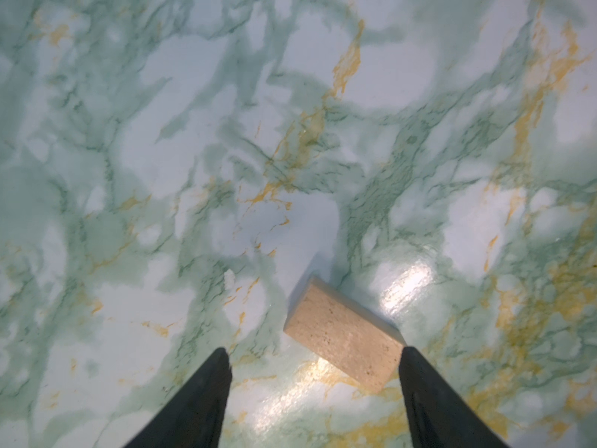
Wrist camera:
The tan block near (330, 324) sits 128 millimetres from the camera.
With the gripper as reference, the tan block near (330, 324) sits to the right.
